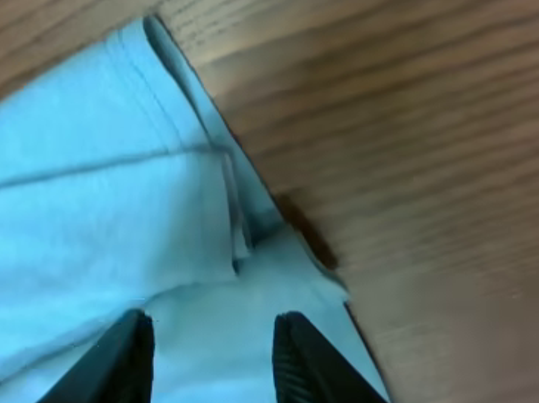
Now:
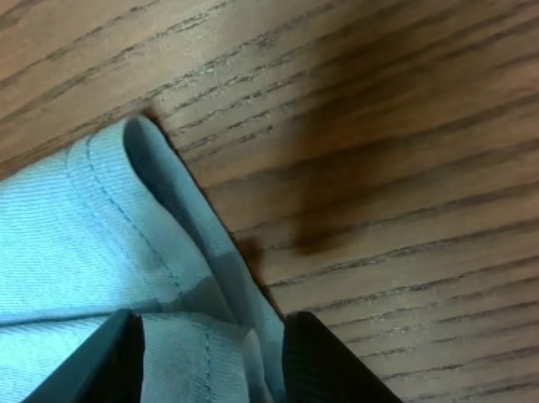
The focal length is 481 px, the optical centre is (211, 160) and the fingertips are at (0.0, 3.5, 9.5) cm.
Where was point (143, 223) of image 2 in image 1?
[156, 87]
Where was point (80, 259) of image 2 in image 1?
[112, 119]
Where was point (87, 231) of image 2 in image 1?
[119, 94]
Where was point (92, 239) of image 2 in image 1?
[122, 100]
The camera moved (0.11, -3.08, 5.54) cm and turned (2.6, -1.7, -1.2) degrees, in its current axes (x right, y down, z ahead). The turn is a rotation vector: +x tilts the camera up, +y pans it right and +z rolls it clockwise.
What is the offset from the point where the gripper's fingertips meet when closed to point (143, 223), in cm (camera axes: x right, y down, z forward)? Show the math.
Same point in image 1: (156, 87)
Lens distortion: small
With the camera's turn undone = (156, 87) rotated by (-2.6, 1.7, 1.2) degrees = (172, 108)
Shift in y = 108 − 223 = -115 px
Pixels from centre = 108 − 160 = -52 px
Depth = (focal length × move down − pixels from centre × move ahead) ÷ shift = (481 × (-3.08) − (-52) × 5.54) ÷ (-115) = (-1481.48 − (-288.08)) ÷ (-115) = -1193.4 ÷ (-115) = 10.4 cm
Right of the camera = (x − centre x) × depth ÷ focal length = (143 − 211) × 10.4 ÷ 481 = -1.5 cm
Down from the camera = (y − centre y) × depth ÷ focal length = (223 − 160) × 10.4 ÷ 481 = 1.4 cm
Offset = (right, down, depth) − fingertips = (-1.5, 1.4, 10.4) − (0.0, 3.5, 9.5) = (-1.5, -2.1, 0.9) cm
Between the fingers? no
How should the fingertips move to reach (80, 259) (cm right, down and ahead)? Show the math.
Same point in image 1: (112, 119)
Lens distortion: small
With the camera's turn undone = (112, 119) rotated by (-2.6, 1.7, 1.2) degrees = (128, 139)
Shift in y = 139 − 259 = -120 px
Pixels from centre = 139 − 160 = -21 px
Depth = (focal length × move down − pixels from centre × move ahead) ÷ shift = (481 × (-3.08) − (-21) × 5.54) ÷ (-120) = (-1481.48 − (-116.34)) ÷ (-120) = -1365.14 ÷ (-120) = 11.4 cm
Right of the camera = (x − centre x) × depth ÷ focal length = (80 − 211) × 11.4 ÷ 481 = -3.1 cm
Down from the camera = (y − centre y) × depth ÷ focal length = (259 − 160) × 11.4 ÷ 481 = 2.3 cm
Offset = (right, down, depth) − fingertips = (-3.1, 2.3, 11.4) − (0.0, 3.5, 9.5) = (-3.1, -1.2, 1.9) cm
Between the fingers? no
